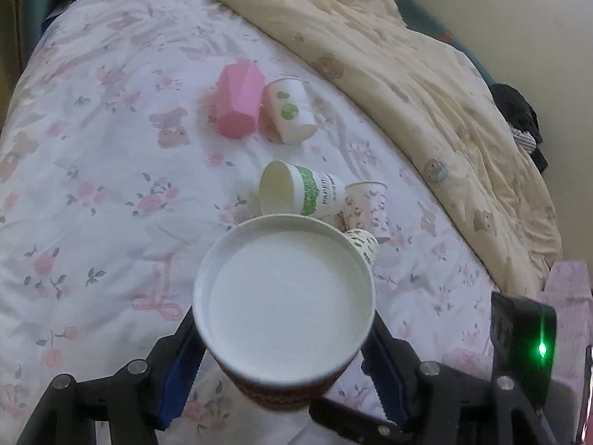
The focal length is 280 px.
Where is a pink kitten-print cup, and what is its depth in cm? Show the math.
Position in the image: (365, 207)
Endpoints: (343, 213), (386, 211)
Size in pixels = √((386 - 343)² + (213 - 211)²) = 43 px
Physical size ≈ 5.4 cm
Distance from the camera = focal length × physical size / size in pixels = 280 × 5.4 / 43 = 35.2 cm
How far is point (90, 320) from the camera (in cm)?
18.9
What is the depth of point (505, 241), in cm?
45.7
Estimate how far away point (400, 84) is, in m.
0.50
